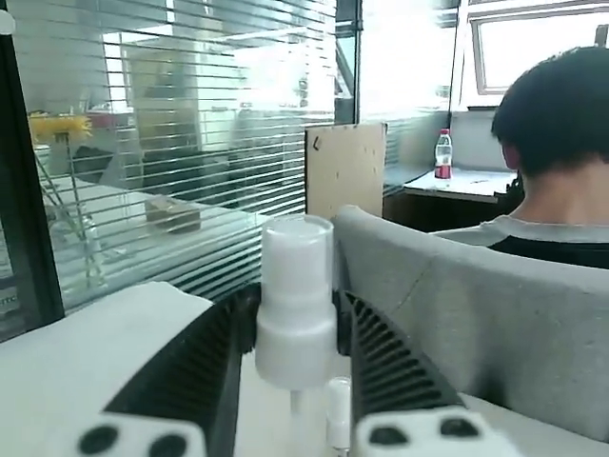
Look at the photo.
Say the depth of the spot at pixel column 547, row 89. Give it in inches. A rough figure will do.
20

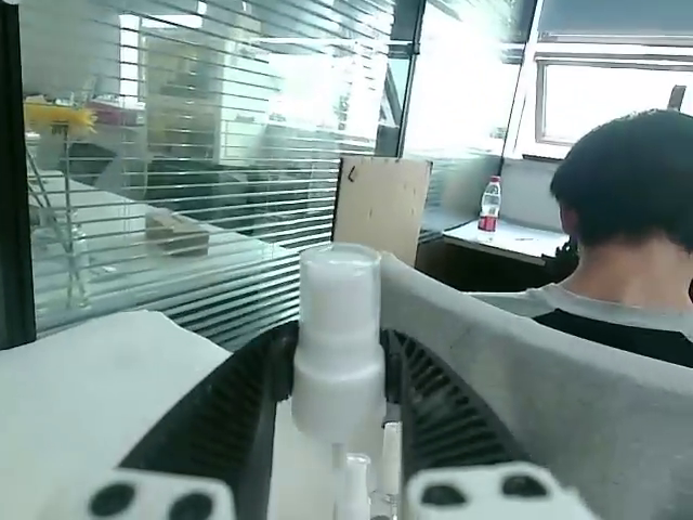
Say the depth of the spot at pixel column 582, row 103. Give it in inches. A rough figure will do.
81

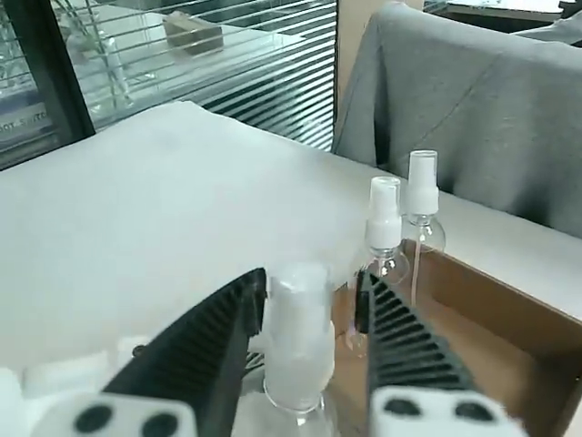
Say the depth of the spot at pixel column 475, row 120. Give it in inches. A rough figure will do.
17

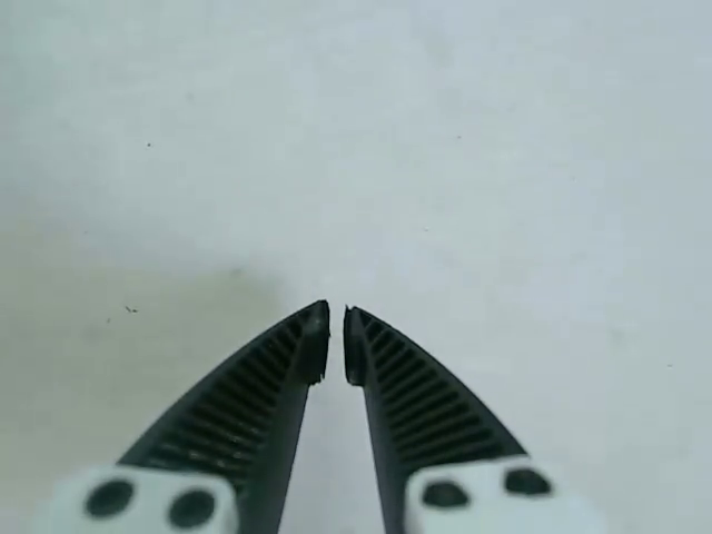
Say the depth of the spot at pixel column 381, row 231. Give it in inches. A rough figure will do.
6

